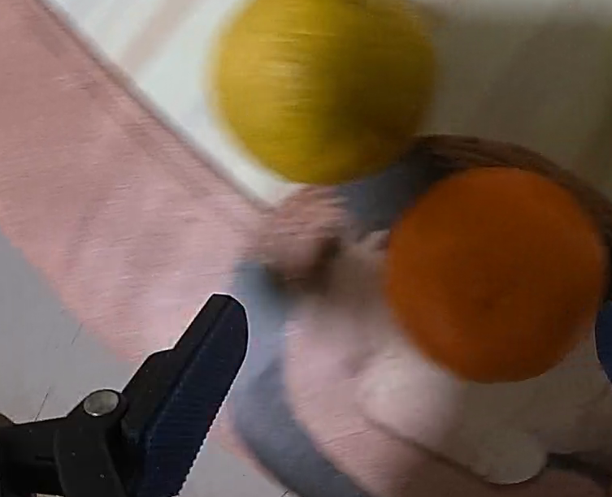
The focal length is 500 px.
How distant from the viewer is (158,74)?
176mm

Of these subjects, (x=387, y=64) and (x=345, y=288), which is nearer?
(x=387, y=64)

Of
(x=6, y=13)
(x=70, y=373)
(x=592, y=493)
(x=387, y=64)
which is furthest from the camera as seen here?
(x=70, y=373)

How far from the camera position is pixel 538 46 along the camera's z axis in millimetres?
150

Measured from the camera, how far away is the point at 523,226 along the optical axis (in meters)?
0.12

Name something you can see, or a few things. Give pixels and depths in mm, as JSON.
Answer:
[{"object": "bright round orange", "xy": [494, 272], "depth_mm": 115}]

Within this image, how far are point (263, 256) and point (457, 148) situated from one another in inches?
2.99

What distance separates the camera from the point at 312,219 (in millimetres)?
170

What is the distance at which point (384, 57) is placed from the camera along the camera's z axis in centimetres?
10.8

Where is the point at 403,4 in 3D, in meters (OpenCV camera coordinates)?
(0.023, -0.061, 0.113)

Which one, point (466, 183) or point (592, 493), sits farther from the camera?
point (592, 493)

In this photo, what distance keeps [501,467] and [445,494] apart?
0.02m

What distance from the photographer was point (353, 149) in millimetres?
117

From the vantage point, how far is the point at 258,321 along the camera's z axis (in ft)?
0.58

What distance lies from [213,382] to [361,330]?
0.08m

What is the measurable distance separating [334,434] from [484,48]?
0.487 feet

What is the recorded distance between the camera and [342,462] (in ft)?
0.58

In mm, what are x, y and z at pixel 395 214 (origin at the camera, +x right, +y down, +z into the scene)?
(30, -11, 165)
